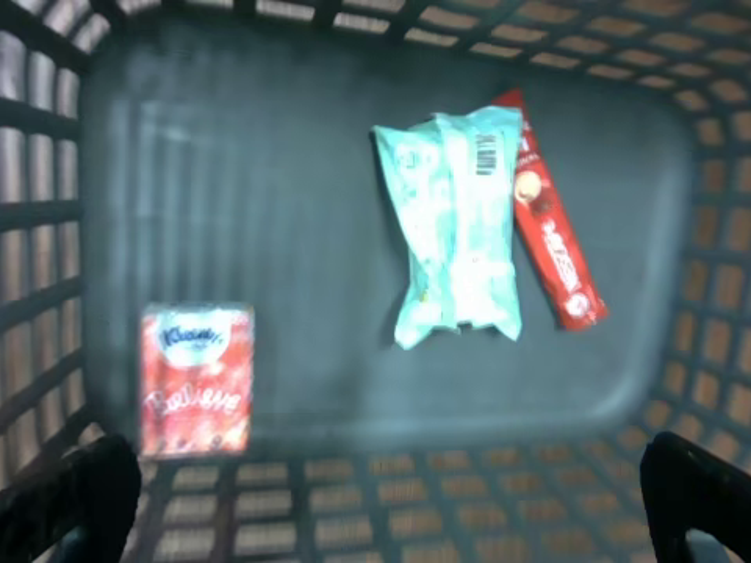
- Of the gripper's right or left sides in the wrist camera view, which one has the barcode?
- Right.
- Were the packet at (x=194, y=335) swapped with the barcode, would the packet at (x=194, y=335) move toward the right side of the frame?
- Yes.
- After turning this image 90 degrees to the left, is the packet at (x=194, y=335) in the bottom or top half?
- Bottom.
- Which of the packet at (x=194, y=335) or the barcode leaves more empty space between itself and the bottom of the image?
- The barcode.
